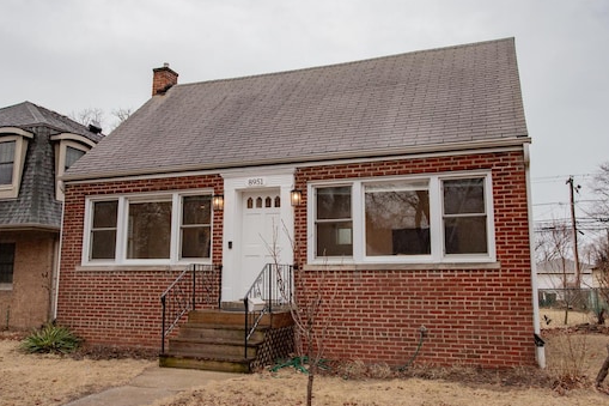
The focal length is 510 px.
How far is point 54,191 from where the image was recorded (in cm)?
1468

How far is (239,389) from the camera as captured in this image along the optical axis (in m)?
6.39

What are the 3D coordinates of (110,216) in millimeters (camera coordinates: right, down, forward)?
(-4043, 273, 10664)

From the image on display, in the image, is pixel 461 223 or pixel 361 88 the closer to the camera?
pixel 461 223

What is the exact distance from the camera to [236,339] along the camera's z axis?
818 centimetres

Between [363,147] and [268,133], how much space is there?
92.9 inches

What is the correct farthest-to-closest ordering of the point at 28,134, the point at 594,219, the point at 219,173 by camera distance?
1. the point at 594,219
2. the point at 28,134
3. the point at 219,173

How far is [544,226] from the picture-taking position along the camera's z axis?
36.1 m

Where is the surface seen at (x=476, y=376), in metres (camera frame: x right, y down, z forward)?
(2.46, 2.47, 7.35)

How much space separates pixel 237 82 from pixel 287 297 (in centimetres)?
691

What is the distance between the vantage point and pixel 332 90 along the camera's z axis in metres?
11.6

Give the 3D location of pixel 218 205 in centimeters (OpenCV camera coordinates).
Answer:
(-163, 4, 971)

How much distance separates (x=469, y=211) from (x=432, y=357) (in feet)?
7.77

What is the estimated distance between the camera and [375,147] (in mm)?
8748

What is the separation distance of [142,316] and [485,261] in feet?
20.8

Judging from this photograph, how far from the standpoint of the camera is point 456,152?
27.2ft

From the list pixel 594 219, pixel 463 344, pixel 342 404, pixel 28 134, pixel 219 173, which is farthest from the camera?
pixel 594 219

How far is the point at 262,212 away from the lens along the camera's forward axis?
960 cm

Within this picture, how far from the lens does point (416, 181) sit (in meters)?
8.61

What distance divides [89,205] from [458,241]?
7.46m

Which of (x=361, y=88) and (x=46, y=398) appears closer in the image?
(x=46, y=398)

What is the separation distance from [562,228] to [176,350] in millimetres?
32464

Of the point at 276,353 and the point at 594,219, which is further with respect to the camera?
the point at 594,219
